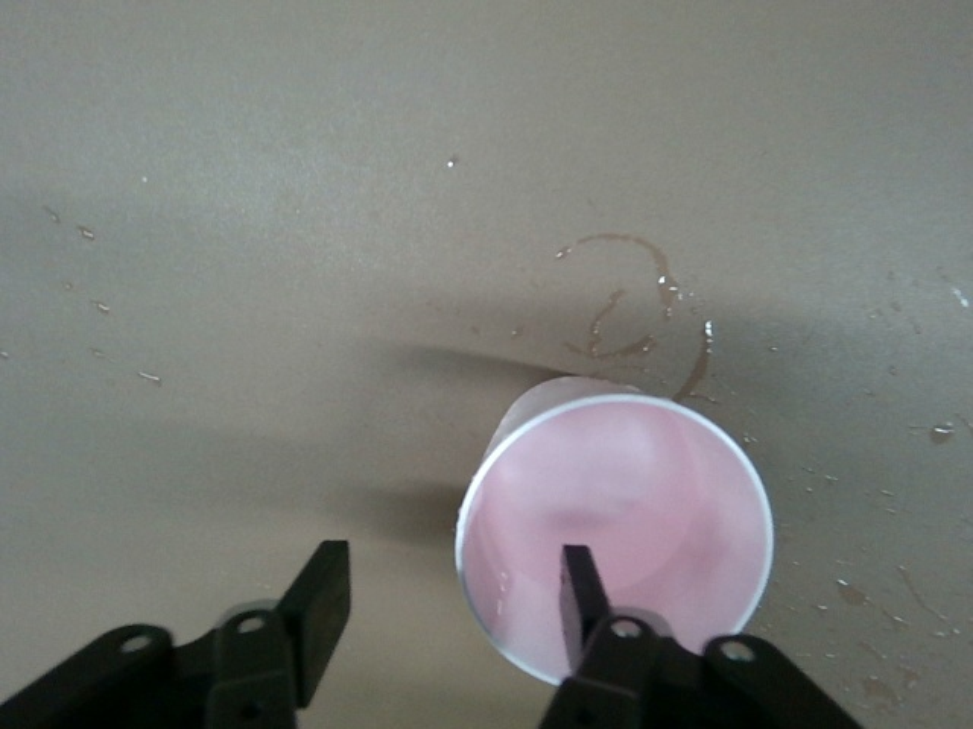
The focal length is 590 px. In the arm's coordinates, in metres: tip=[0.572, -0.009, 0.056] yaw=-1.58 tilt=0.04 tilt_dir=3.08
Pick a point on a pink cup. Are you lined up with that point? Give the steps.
Pink cup: pixel (605, 467)
Going straight down, the gripper lands at: (465, 510)
Offset right in the picture ≈ 0.053 m
Offset up in the picture ≈ 0.020 m
Picture right, in the arm's axes = (cos(yaw), sin(yaw)) = (cos(-1.58), sin(-1.58)) = (-0.009, -1.000)
Picture up, in the arm's axes = (-sin(yaw), cos(yaw)) = (1.000, -0.009)
Move = offset right · picture right + offset up · picture up = 0.053 · (-0.009, -1.000) + 0.020 · (1.000, -0.009) = (0.020, -0.053) m
New position = tip + move = (0.572, -0.009) + (0.020, -0.053) = (0.592, -0.062) m
Distance to move = √(0.020² + (-0.053)²) = 0.057 m
Lined up (within 0.02 m)? 0.057 ≥ 0.02, so no
